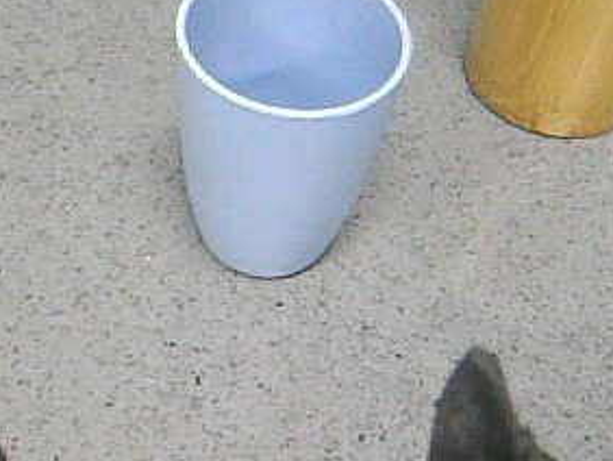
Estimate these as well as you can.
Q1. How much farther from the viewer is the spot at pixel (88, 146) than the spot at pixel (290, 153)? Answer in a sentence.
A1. The spot at pixel (88, 146) is farther by 109 mm.

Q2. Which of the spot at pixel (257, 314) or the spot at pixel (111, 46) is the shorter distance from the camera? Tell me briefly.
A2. Should be the spot at pixel (257, 314).

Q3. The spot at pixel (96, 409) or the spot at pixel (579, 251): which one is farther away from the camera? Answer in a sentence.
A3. It would be the spot at pixel (579, 251).

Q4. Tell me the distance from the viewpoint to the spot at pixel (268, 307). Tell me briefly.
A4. Depth: 412 mm.

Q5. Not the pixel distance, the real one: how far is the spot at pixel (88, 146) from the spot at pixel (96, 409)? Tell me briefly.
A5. Roughly 129 mm in a straight line.

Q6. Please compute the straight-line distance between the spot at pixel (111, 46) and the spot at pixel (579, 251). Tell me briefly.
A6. Roughly 229 mm.

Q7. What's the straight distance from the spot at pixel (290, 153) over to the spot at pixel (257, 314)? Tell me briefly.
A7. roughly 87 mm

